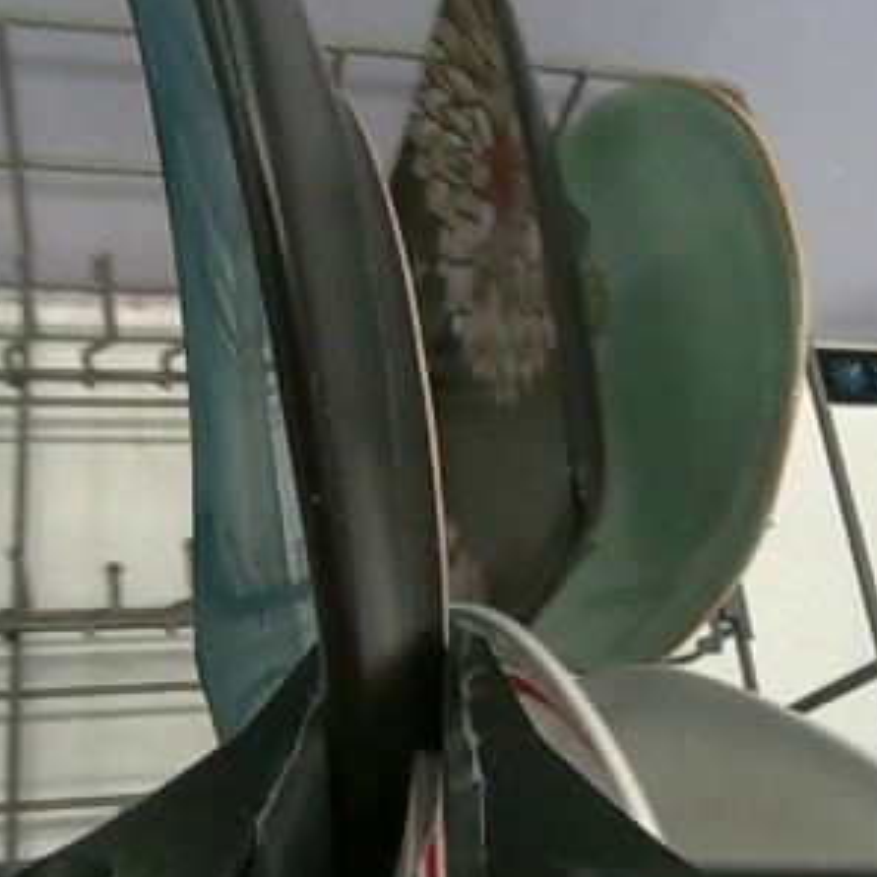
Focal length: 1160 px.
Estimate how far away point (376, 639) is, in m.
0.115
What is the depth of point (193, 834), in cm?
8.2
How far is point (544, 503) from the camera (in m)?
0.289
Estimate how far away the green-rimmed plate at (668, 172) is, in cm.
35.1
